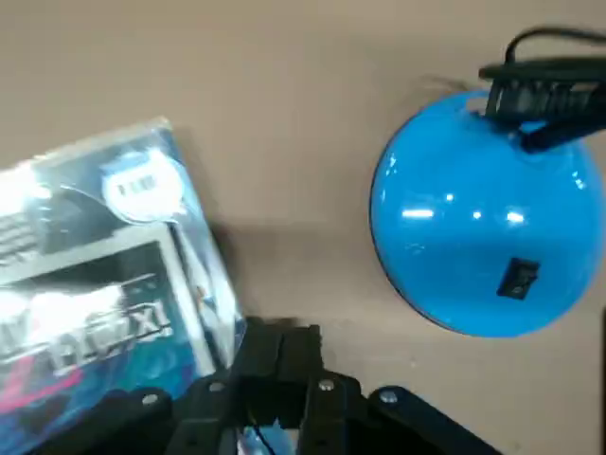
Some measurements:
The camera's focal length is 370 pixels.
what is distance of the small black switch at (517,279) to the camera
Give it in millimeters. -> 185 mm
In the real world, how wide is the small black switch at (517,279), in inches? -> 0.6 in
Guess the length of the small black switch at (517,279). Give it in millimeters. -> 21 mm
